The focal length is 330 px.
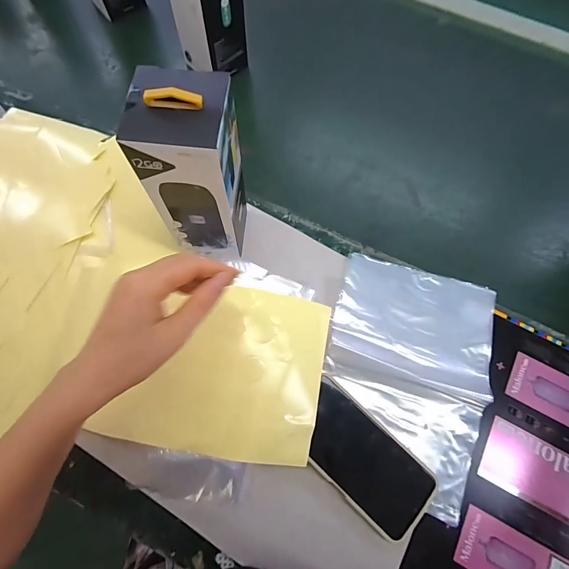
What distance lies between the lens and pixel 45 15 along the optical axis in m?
0.637

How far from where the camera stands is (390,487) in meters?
0.338

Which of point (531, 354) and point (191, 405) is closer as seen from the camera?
point (191, 405)

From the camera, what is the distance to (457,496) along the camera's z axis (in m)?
0.349

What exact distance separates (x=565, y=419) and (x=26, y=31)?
1.229 meters

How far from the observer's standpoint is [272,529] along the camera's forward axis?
0.338 meters

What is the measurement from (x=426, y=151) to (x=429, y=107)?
0.291ft

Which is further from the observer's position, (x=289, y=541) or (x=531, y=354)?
(x=531, y=354)

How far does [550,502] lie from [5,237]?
2.380 ft

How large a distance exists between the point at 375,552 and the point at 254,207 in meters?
0.407

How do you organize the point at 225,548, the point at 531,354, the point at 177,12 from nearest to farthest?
the point at 225,548 → the point at 531,354 → the point at 177,12

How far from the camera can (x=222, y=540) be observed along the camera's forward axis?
0.333 metres

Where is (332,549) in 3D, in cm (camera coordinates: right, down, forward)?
(4.8, 26.6, 33.3)

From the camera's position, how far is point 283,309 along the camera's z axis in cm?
36.6

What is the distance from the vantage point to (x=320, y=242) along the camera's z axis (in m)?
0.439

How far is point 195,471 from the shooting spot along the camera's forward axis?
0.318 m

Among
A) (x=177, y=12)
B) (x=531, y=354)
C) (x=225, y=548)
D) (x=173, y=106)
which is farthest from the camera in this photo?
(x=177, y=12)

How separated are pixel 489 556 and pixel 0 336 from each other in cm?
56.9

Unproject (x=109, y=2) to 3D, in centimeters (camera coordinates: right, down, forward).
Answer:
(-29.4, -47.4, 55.9)

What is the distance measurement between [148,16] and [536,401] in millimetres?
851

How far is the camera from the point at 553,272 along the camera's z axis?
0.453 metres

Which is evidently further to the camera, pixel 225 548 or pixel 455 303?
pixel 455 303

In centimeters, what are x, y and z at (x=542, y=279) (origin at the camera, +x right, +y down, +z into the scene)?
(35.5, -0.7, 45.7)
